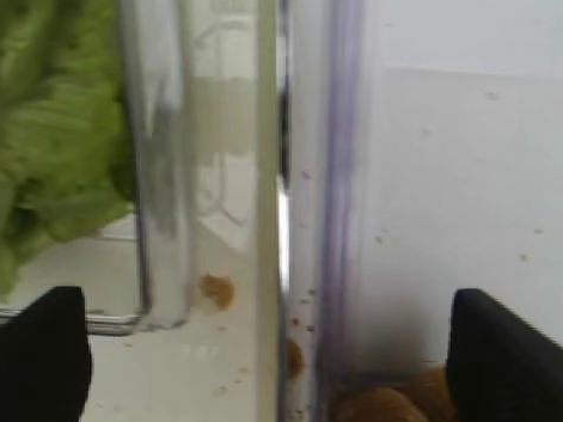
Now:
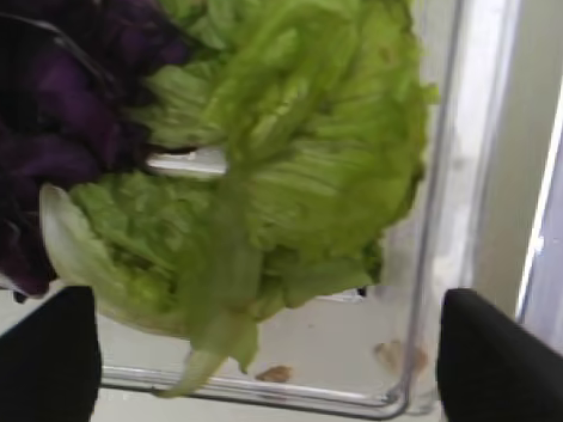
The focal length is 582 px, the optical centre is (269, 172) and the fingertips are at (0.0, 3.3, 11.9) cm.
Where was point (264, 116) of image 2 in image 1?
[8, 53]
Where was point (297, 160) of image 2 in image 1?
[53, 97]
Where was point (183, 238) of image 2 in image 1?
out of view
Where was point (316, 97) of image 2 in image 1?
[49, 29]
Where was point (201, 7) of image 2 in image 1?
out of view
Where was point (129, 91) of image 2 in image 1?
out of view
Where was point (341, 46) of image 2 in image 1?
out of view
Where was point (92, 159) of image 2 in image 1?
out of view
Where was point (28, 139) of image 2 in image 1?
out of view
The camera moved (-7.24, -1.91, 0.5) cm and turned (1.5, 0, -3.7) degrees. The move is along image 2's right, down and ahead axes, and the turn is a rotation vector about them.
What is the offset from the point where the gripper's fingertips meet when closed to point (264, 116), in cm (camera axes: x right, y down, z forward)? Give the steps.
Match in image 1: (8, 53)
Lens distortion: small
With the camera's turn undone = (8, 53) rotated by (-1.5, 0, 3.7) degrees = (17, 52)
Disparity in x = 17 − 264 = -247 px
Pixels from centre = 17 − 269 = -252 px
Depth = (focal length × move right − pixels from centre × move ahead) / disparity = (582 × (-7.24) − (-252) × 0.5) / (-247) = (-4213.68 − (-126)) / (-247) = -4087.68 / (-247) = 16.5 cm
Right of the camera = (x − centre x) × depth / focal length = (264 − 269) × 16.5 / 582 = -0.1 cm
Down from the camera = (y − centre y) × depth / focal length = (116 − 172) × 16.5 / 582 = -1.6 cm
From the fingertips = (right, down, depth) − fingertips = (-0.1, -1.6, 16.5) − (0.0, 3.3, 11.9) = (-0.1, -4.9, 4.6) cm
Is that point where the fingertips would close? no
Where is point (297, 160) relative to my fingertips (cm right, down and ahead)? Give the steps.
Match in image 1: (53, 97)
Lens distortion: small
With the camera's turn undone = (53, 97) rotated by (-1.5, 0, 3.7) degrees = (59, 99)
Disparity in x = 59 − 297 = -238 px
Pixels from centre = 59 − 269 = -210 px
Depth = (focal length × move right − pixels from centre × move ahead) / disparity = (582 × (-7.24) − (-210) × 0.5) / (-238) = (-4213.68 − (-105)) / (-238) = -4108.68 / (-238) = 17.3 cm
Right of the camera = (x − centre x) × depth / focal length = (297 − 269) × 17.3 / 582 = 0.8 cm
Down from the camera = (y − centre y) × depth / focal length = (160 − 172) × 17.3 / 582 = -0.4 cm
From the fingertips = (right, down, depth) − fingertips = (0.8, -0.4, 17.3) − (0.0, 3.3, 11.9) = (0.8, -3.7, 5.4) cm
Is that point where the fingertips would close? no
